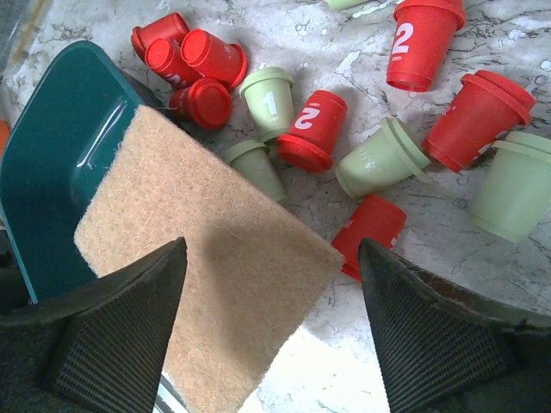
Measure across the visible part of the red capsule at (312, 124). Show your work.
True size ≈ 4.8 cm
Opposite edges: (300, 168), (322, 89)
Apparent size = √((322 − 300)² + (168 − 89)²) = 82 px
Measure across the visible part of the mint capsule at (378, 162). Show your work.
True size ≈ 4.4 cm
Opposite edges: (343, 189), (412, 139)
Apparent size = √((412 − 343)² + (189 − 139)²) = 85 px
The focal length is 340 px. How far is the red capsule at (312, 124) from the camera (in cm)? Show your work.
Distance from the camera = focal length × true size ÷ apparent size = 340 × 4.8 ÷ 82 = 19.9 cm
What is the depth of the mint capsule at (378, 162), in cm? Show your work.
Distance from the camera = focal length × true size ÷ apparent size = 340 × 4.4 ÷ 85 = 17.6 cm
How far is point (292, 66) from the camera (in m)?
0.24
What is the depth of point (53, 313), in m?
0.07
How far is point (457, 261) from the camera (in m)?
0.17
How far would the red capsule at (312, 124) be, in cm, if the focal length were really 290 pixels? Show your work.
Distance from the camera = focal length × true size ÷ apparent size = 290 × 4.8 ÷ 82 = 17.0 cm
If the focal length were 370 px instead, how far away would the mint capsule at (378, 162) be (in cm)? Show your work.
Distance from the camera = focal length × true size ÷ apparent size = 370 × 4.4 ÷ 85 = 19.2 cm
